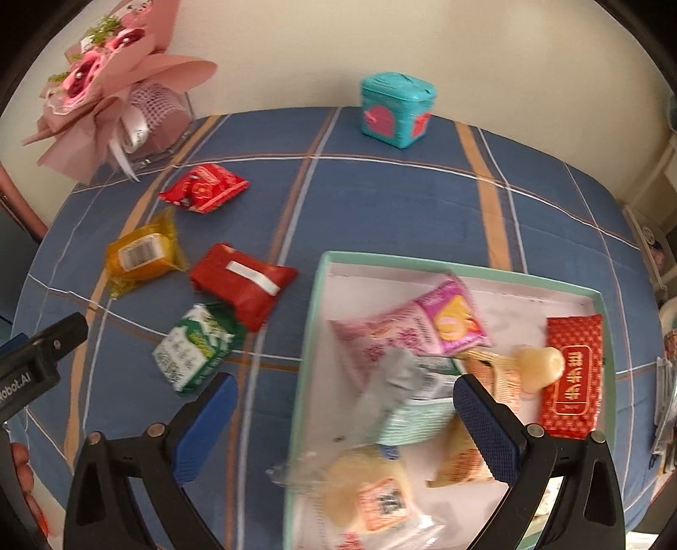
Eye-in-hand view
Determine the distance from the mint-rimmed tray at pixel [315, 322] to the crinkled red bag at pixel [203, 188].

approx. 17.4cm

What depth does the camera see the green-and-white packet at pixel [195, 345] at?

approx. 16.4cm

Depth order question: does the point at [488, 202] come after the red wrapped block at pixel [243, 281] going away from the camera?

yes

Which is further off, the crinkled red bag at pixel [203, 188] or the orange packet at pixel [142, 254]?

the crinkled red bag

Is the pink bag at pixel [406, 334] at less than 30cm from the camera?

yes

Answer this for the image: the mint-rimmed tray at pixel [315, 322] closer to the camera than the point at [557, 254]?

yes

